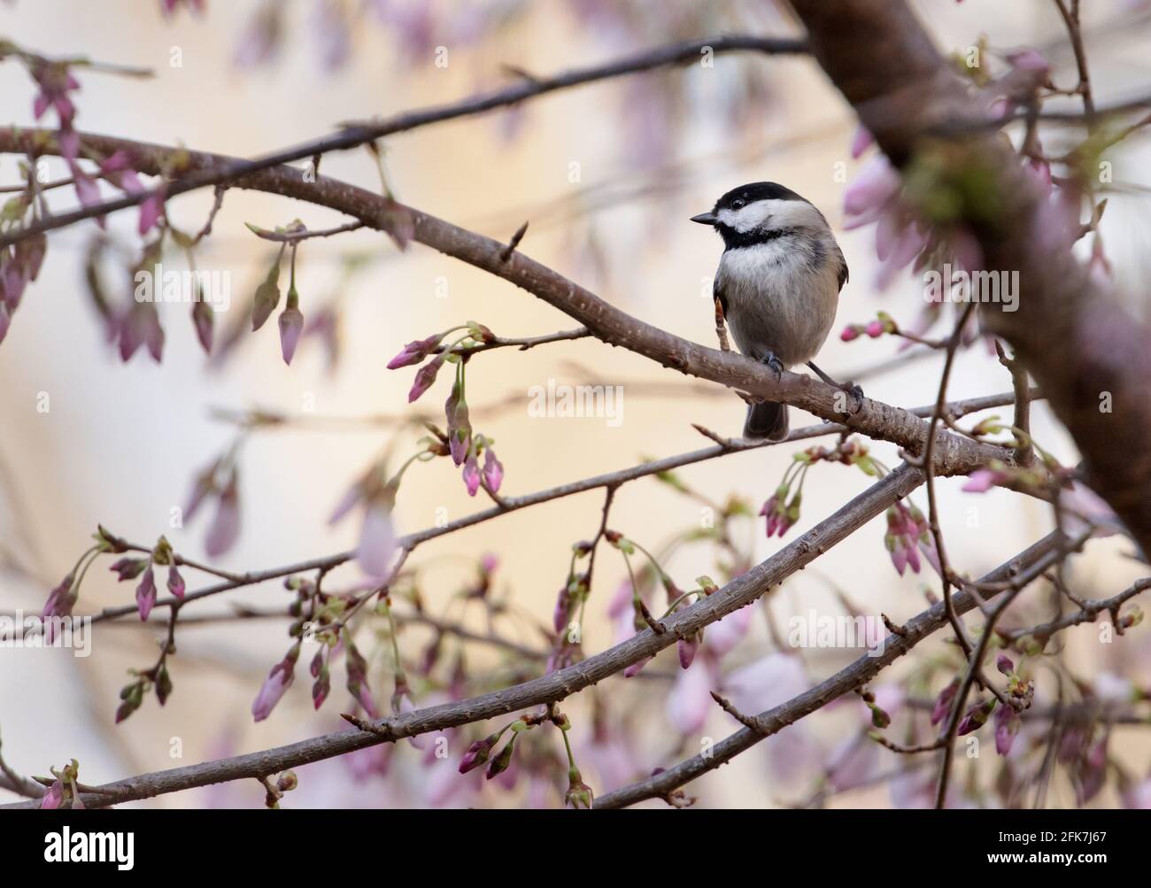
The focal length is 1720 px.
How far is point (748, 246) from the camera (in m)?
0.684
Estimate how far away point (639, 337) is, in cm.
43.9
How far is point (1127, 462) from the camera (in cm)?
38.7
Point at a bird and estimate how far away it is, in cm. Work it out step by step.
Position in the image: (777, 285)
Endpoints: (766, 181), (786, 435)
Apparent size = √((786 − 766)² + (435 − 181)²) = 255 px
Physical size ≈ 10.0 cm
Depth = focal length × physical size ÷ apparent size = 1720 × 10.0 ÷ 255 = 67.5 cm
